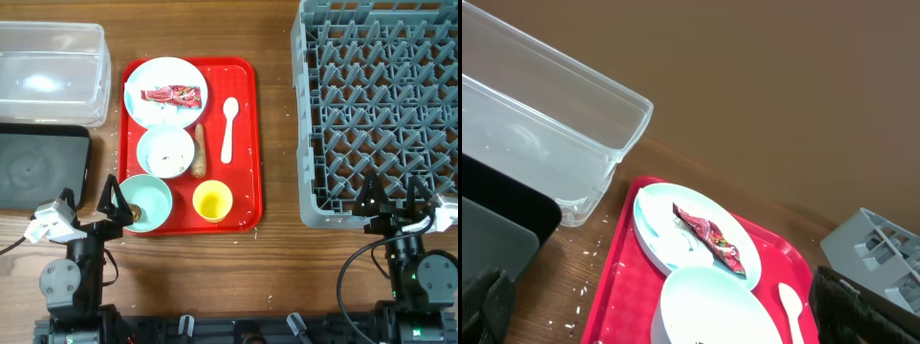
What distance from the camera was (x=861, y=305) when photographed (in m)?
0.075

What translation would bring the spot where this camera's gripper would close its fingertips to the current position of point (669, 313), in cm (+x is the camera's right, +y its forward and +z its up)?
(-0.9, 18.0, -9.2)

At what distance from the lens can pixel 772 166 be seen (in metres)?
0.649

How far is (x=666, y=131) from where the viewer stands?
0.615 m

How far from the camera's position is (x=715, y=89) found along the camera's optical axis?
0.574 m

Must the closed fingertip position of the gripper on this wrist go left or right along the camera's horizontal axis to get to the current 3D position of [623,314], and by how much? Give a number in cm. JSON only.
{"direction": "left", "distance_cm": 5.0}

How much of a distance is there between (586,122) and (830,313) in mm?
432

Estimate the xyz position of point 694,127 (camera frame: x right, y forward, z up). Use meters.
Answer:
(0.005, 0.610, 0.087)

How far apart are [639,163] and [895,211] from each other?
1.832ft

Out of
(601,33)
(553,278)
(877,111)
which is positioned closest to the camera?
(553,278)

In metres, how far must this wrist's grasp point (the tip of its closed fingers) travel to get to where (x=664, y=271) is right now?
0.246

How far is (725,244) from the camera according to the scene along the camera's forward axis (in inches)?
16.54

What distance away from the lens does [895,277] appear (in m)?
0.465

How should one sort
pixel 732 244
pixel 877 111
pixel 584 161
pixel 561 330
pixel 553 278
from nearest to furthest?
1. pixel 561 330
2. pixel 553 278
3. pixel 584 161
4. pixel 732 244
5. pixel 877 111

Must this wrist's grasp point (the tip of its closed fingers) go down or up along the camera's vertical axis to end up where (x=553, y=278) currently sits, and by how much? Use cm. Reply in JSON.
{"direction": "down", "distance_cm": 6.1}

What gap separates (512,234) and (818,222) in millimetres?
623

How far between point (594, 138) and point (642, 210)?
0.158m

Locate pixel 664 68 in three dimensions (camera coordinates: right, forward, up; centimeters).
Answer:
(-4.8, 55.7, 18.7)

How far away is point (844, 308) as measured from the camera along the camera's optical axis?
81 millimetres

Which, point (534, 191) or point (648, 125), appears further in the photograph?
point (648, 125)

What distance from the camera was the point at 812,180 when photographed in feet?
2.171

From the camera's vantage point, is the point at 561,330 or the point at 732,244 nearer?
the point at 561,330

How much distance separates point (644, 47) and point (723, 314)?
443 mm

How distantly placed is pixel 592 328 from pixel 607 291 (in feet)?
0.174

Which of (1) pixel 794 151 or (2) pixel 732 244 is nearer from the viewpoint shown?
(2) pixel 732 244

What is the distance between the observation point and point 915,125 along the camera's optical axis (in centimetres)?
60.3

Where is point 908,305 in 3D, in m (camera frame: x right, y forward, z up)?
(0.291, 0.439, -0.180)
